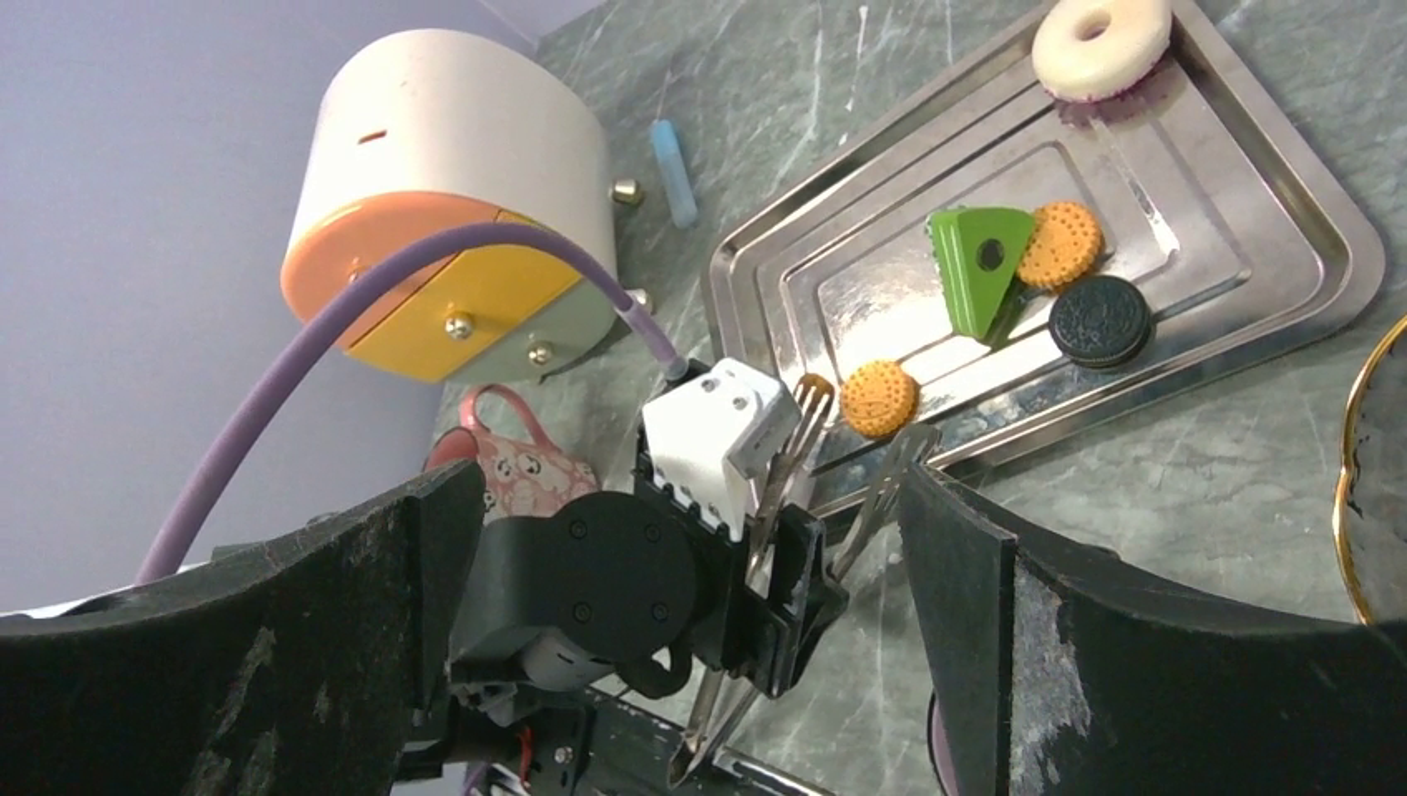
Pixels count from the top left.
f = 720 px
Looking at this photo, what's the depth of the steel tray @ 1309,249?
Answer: roughly 32.4cm
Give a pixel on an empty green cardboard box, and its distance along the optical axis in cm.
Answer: not found
